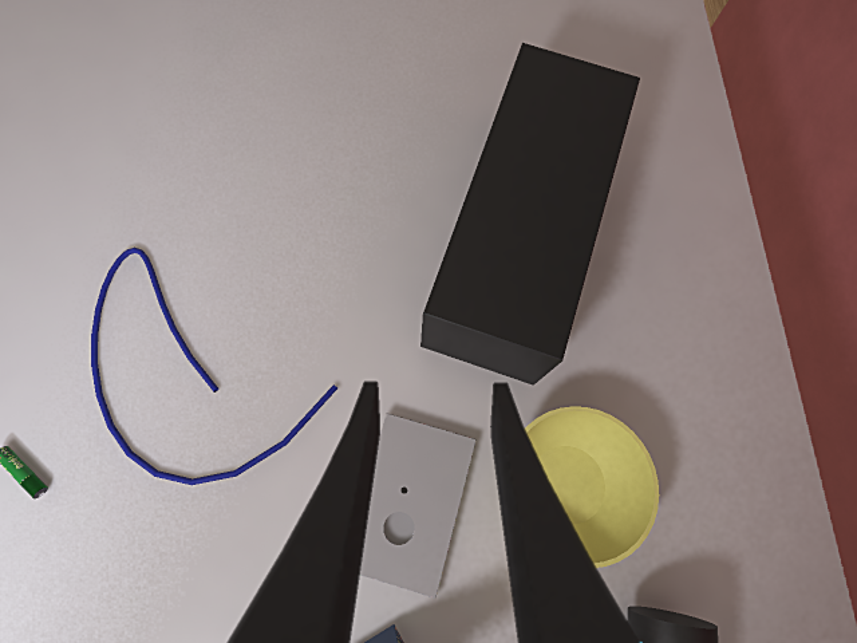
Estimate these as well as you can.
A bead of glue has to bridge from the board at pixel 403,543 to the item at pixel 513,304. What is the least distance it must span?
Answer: 2 inches
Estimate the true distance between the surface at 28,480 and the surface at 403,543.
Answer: 10 inches
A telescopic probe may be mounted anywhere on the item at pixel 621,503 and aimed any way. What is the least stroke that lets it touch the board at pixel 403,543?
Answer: 1 inch
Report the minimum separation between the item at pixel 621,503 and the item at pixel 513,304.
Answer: 1 inch
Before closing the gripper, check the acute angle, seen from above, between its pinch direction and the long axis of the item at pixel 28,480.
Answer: 39 deg
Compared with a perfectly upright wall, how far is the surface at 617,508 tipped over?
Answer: 44 deg
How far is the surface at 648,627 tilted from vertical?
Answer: 36 deg
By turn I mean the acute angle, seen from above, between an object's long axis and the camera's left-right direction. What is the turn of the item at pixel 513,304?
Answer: 71 deg
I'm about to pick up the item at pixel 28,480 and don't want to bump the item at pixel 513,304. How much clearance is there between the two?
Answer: 11 inches
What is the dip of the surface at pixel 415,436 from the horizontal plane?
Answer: 0 deg
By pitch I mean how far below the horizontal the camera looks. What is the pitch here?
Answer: 73 deg
